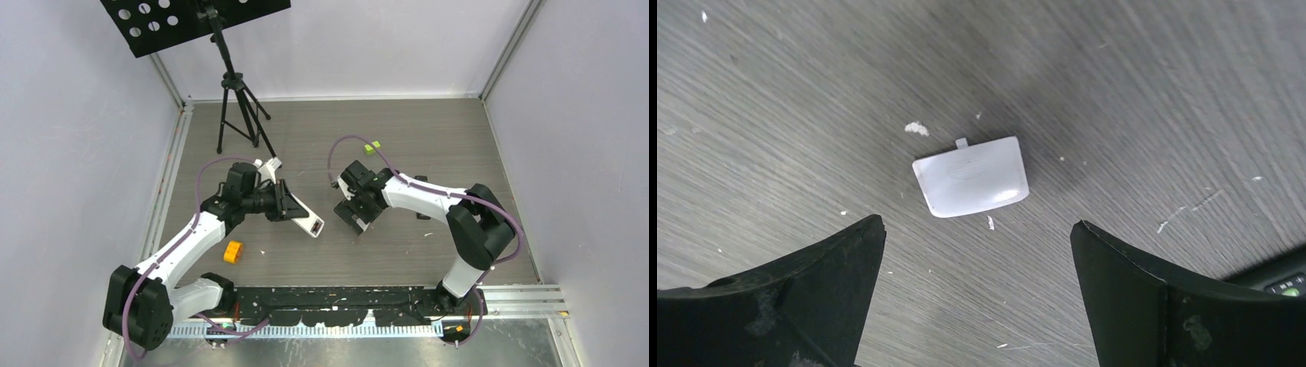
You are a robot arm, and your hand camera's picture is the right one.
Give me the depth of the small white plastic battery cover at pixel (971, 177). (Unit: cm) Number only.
15.4

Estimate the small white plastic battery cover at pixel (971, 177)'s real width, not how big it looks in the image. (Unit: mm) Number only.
49

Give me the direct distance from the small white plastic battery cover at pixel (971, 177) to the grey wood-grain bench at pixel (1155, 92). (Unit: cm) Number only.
8.7

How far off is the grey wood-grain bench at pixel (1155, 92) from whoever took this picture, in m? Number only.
0.138

